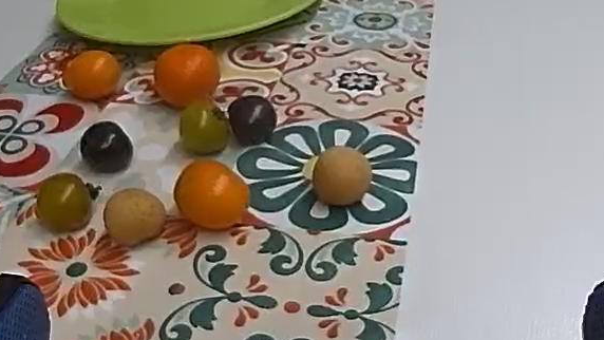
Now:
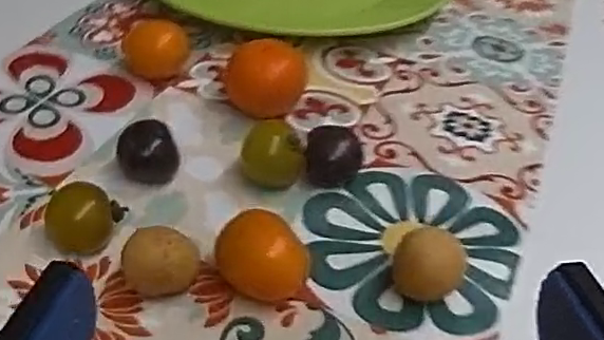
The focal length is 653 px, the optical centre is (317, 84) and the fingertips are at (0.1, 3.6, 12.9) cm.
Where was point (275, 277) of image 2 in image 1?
[224, 208]
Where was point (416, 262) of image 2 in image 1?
[331, 176]
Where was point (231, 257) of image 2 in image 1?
[187, 198]
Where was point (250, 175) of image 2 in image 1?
[190, 147]
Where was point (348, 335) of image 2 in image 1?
[291, 239]
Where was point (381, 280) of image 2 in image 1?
[309, 198]
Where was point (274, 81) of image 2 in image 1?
[192, 74]
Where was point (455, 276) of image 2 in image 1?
[364, 182]
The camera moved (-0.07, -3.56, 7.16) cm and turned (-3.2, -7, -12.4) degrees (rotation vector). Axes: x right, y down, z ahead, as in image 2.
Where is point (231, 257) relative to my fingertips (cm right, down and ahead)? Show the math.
In image 1: (187, 198)
Lens distortion: small
Corrected for the turn = (187, 198) rotated by (3.2, 7, 12.4) degrees = (252, 138)
Parallax in y = 138 - 257 = -119 px
Pixels from centre = 138 - 84 = 54 px
Depth = (focal length * move down - pixels from centre * move ahead) / parallax = (653 * (-3.56) - 54 * 7.16) / (-119) = (-2324.68 - 386.64) / (-119) = -2711.32 / (-119) = 22.8 cm
Right of the camera: about -3.1 cm
Down from the camera: about 6.2 cm
Offset = (right, down, depth) - fingertips = (-3.1, 6.2, 22.8) - (0.1, 3.6, 12.9) = (-3.2, 2.6, 9.9) cm
Between the fingers? no
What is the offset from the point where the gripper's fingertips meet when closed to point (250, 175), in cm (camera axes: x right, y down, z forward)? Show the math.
In image 1: (190, 147)
Lens distortion: small
Corrected for the turn = (190, 147) rotated by (3.2, 7, 12.4) degrees = (265, 90)
Parallax in y = 90 - 175 = -85 px
Pixels from centre = 90 - 84 = 6 px
Depth = (focal length * move down - pixels from centre * move ahead) / parallax = (653 * (-3.56) - 6 * 7.16) / (-85) = (-2324.68 - 42.96) / (-85) = -2367.64 / (-85) = 27.9 cm
Right of the camera = (x - centre x) * depth / focal length = (250 - 317) * 27.9 / 653 = -2.9 cm
Down from the camera = (y - centre y) * depth / focal length = (175 - 84) * 27.9 / 653 = 3.9 cm
Offset = (right, down, depth) - fingertips = (-2.9, 3.9, 27.9) - (0.1, 3.6, 12.9) = (-3.0, 0.3, 15.0) cm
Between the fingers? no
